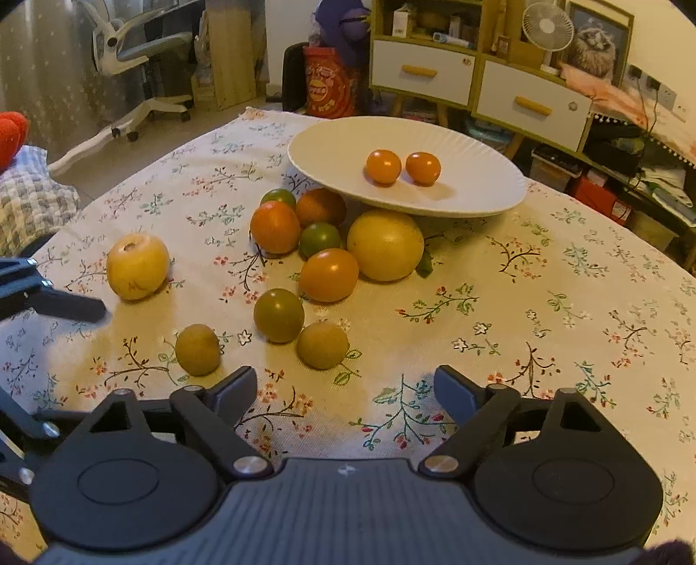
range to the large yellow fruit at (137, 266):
17.9cm
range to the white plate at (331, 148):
28.7cm
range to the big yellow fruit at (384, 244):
19.5cm
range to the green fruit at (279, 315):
16.6cm
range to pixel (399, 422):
14.7cm
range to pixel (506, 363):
16.6cm
